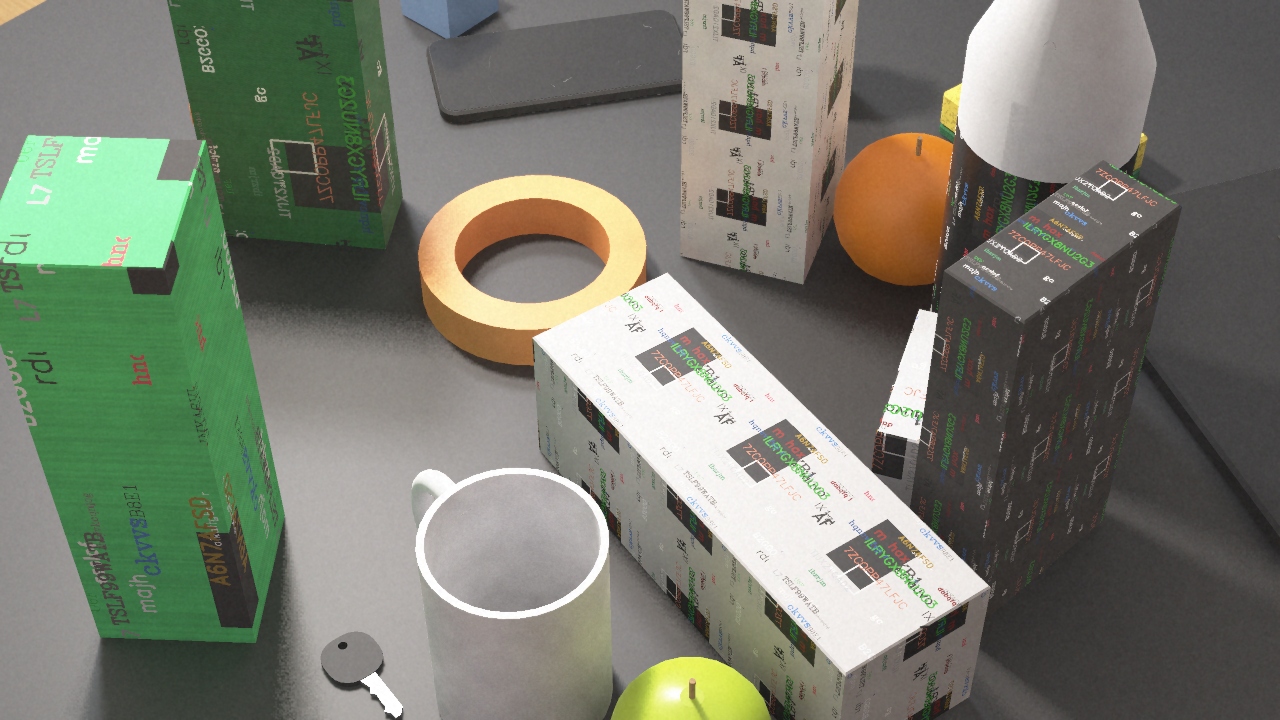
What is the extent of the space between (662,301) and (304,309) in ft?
0.666

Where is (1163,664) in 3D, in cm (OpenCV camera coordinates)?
(21.7, 12.6, 81.5)

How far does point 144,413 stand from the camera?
0.724 metres

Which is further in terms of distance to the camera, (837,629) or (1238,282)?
(1238,282)

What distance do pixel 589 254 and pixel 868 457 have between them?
18.8cm

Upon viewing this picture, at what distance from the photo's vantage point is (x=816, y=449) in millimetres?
800

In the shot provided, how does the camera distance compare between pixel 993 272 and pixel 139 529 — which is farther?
pixel 139 529

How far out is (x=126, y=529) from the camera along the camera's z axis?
2.538ft

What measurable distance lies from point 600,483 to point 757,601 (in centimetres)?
11.6

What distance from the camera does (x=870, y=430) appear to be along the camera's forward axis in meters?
0.907

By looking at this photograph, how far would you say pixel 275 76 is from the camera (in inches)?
36.31

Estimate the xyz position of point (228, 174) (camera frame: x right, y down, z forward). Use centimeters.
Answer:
(-20.3, -9.2, 97.1)

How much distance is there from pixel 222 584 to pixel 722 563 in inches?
7.99

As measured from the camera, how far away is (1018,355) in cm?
70.3

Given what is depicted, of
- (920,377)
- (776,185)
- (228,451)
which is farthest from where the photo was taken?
(776,185)

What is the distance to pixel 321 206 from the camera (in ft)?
3.209

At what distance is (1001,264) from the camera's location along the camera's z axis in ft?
2.338
